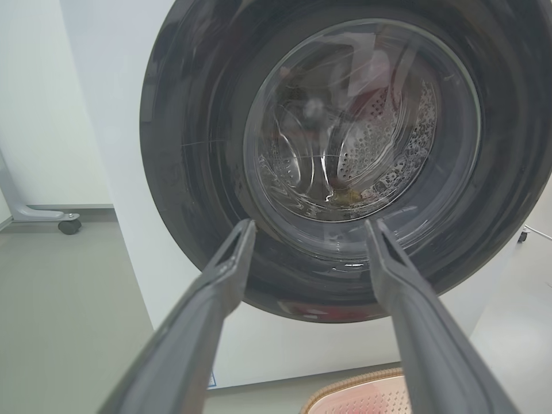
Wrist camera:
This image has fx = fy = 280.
[INFO] the spot at pixel (248, 167) z distance from camera: 34.2 cm
[INFO] which farther the spot at pixel (30, 393) or the spot at pixel (61, 349): the spot at pixel (61, 349)
[INFO] the spot at pixel (352, 205) depth from viewpoint: 41.4 cm
[INFO] the spot at pixel (106, 232) depth value: 108.2 cm
[INFO] farther one between the spot at pixel (263, 174) and the spot at pixel (511, 335): the spot at pixel (511, 335)
[INFO] distance from the spot at pixel (263, 174) to the spot at pixel (61, 349): 64.5 cm
[INFO] the spot at pixel (30, 393) distance from the spot at pixel (106, 232): 61.3 cm
